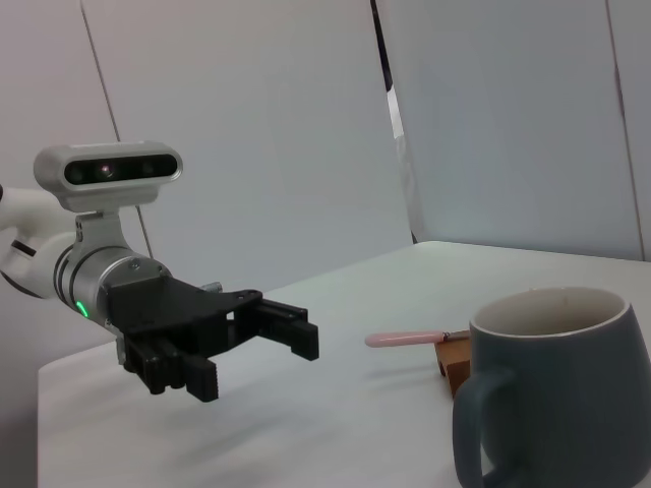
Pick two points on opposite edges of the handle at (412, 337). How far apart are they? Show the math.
True size ≈ 6.3 cm
Opposite edges: (365, 341), (443, 335)
Size in pixels = sqrt((443 - 365)^2 + (341 - 335)^2) = 78 px
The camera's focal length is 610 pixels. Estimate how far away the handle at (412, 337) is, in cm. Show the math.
Distance from the camera = focal length * true size / size in pixels = 610 * 6.3 / 78 = 49.3 cm
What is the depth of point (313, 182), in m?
0.95
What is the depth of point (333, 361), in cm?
57.2
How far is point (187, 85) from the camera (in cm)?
86.3
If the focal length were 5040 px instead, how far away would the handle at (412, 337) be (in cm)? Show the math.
Distance from the camera = focal length * true size / size in pixels = 5040 * 6.3 / 78 = 407.1 cm
